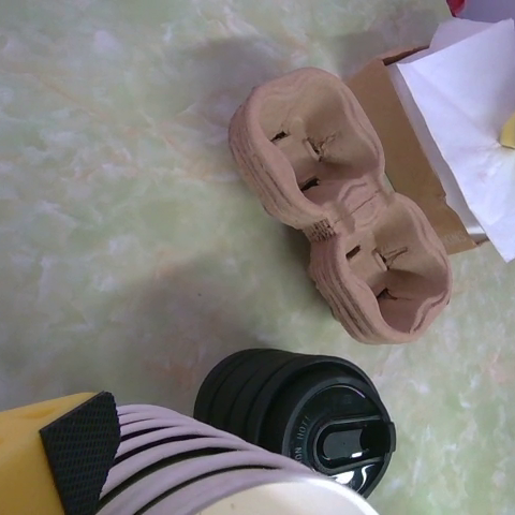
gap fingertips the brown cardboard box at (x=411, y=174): 14 in
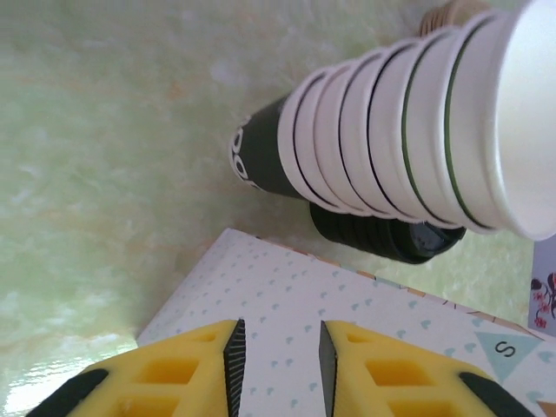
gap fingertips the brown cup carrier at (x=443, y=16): 14 in
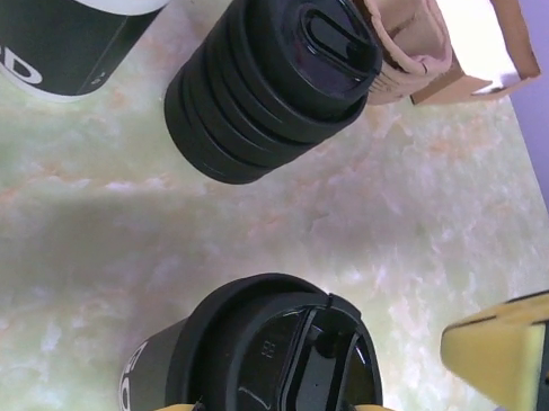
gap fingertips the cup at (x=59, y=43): 7 in
